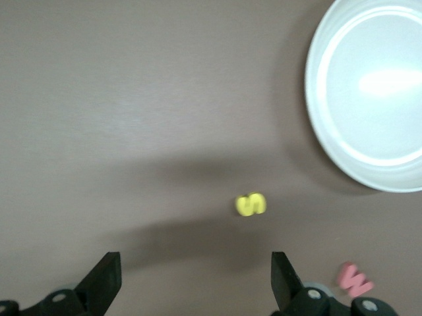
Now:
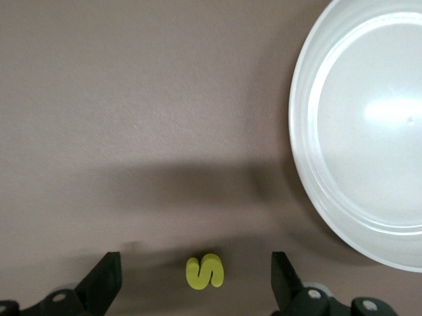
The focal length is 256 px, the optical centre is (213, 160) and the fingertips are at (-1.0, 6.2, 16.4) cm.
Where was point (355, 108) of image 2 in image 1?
[352, 80]
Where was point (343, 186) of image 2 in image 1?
[352, 142]
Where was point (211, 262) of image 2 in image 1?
[255, 196]
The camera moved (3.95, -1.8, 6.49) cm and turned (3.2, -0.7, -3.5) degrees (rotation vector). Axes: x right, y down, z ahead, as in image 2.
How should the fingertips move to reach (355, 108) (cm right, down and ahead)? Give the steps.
Match in image 1: (352, 80)
Lens distortion: small
Without the rotation = (352, 80) rotated by (-3.2, 0.7, 3.5) degrees = (358, 104)
Parallax in y = 104 − 108 = -4 px, too small to triangulate
Depth ≈ 17.8 cm
Right of the camera ≈ 10.0 cm
Down from the camera ≈ -3.7 cm
Offset = (right, down, depth) − fingertips = (10.0, -3.7, 17.8) − (-1.0, 6.2, 16.4) = (11.0, -9.9, 1.4) cm
Between the fingers? no
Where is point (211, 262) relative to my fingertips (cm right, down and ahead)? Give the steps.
Match in image 1: (255, 196)
Lens distortion: small
Without the rotation = (255, 196) rotated by (-3.2, 0.7, 3.5) degrees = (256, 213)
Parallax in y = 213 − 262 = -49 px
Pixels from centre = 213 − 160 = 53 px
Depth = (focal length × move down − pixels from centre × move ahead) ÷ parallax = (256 × (-1.8) − 53 × 6.49) ÷ (-49) = (-460.8 − 343.97) ÷ (-49) = -804.77 ÷ (-49) = 16.4 cm
Right of the camera = (x − centre x) × depth ÷ focal length = (211 − 213) × 16.4 ÷ 256 = -0.1 cm
Down from the camera = (y − centre y) × depth ÷ focal length = (262 − 160) × 16.4 ÷ 256 = 6.5 cm
Offset = (right, down, depth) − fingertips = (-0.1, 6.5, 16.4) − (-1.0, 6.2, 16.4) = (0.9, 0.3, 0.0) cm
Between the fingers? yes
